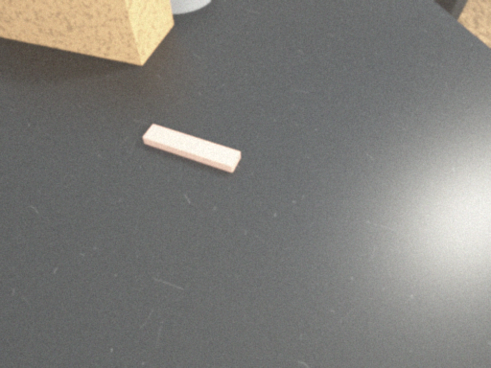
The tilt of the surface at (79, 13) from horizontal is 90 degrees.
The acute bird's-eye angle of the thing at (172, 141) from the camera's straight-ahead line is 69 degrees.
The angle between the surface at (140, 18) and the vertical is 0 degrees.
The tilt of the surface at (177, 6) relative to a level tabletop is 90 degrees.
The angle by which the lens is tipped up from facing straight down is 36 degrees.
